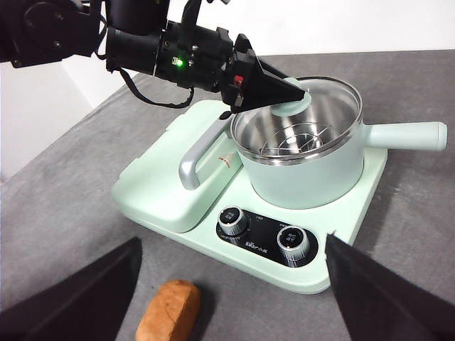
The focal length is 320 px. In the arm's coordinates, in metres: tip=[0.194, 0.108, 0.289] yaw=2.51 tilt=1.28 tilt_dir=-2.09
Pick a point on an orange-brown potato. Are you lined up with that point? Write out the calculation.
Orange-brown potato: at (169, 310)
Spot straight below the gripper: below the picture
Gap right in the picture ≈ -0.153 m
Gap up in the picture ≈ 0.105 m
Picture right, in the arm's axes = (cos(yaw), sin(yaw)) = (cos(2.51), sin(2.51)) = (-0.807, 0.590)
Picture up, in the arm's axes = (-sin(yaw), cos(yaw)) = (-0.590, -0.807)
Move = gap right · picture right + gap up · picture up = -0.153 · (-0.807, 0.590) + 0.105 · (-0.590, -0.807) = (0.062, -0.175) m
New position = tip + move = (0.194, 0.108) + (0.062, -0.175) = (0.256, -0.067) m
Length of the move = √(0.062² + (-0.175)²) = 0.186 m
Lined up (within 0.02 m)? 0.186 ≥ 0.02, so no
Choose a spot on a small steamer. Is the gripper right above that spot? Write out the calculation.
Small steamer: at (306, 178)
Spot straight below the gripper: below the picture
Gap right in the picture ≈ 0.032 m
Gap up in the picture ≈ 0.193 m
Picture right, in the arm's axes = (cos(yaw), sin(yaw)) = (cos(2.51), sin(2.51)) = (-0.807, 0.590)
Picture up, in the arm's axes = (-sin(yaw), cos(yaw)) = (-0.590, -0.807)
Move = gap right · picture right + gap up · picture up = 0.032 · (-0.807, 0.590) + 0.193 · (-0.590, -0.807) = (-0.140, -0.137) m
New position = tip + move = (0.194, 0.108) + (-0.140, -0.137) = (0.054, -0.029) m
Length of the move = √((-0.140)² + (-0.137)²) = 0.196 m
Lined up (within 0.02 m)? 0.196 ≥ 0.02, so no
